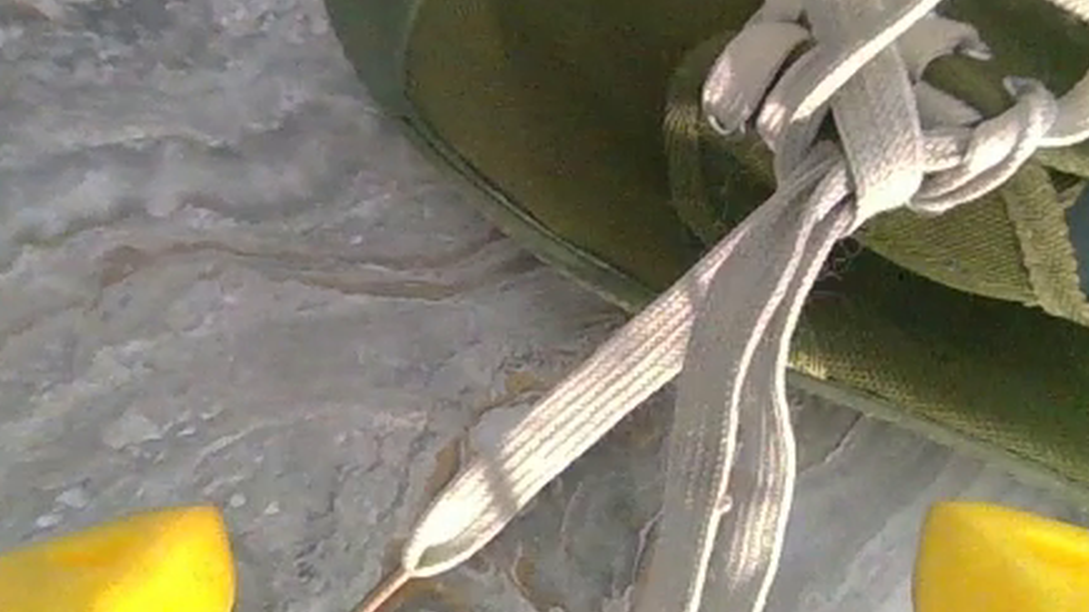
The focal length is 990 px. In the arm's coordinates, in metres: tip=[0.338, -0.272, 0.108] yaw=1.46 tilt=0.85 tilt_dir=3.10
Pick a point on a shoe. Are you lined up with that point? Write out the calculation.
Shoe: pixel (698, 26)
Going straight down, the gripper lands at: (607, 584)
Error right in the image ~ 0.018 m
Error up in the image ~ 0.088 m
Image right, in the arm's axes = (cos(yaw), sin(yaw)) = (cos(1.46), sin(1.46)) = (0.111, 0.994)
Image up, in the arm's axes = (-sin(yaw), cos(yaw)) = (-0.994, 0.111)
Move = error right * image right + error up * image up = 0.018 * (0.111, 0.994) + 0.088 * (-0.994, 0.111) = (-0.085, 0.028) m
Goal = tip + move = (0.338, -0.272) + (-0.085, 0.028) = (0.253, -0.244) m
Length of the move = sqrt((-0.085)**2 + 0.028**2) = 0.089 m
Lined up (within 0.02 m)? 0.089 >= 0.02, so no
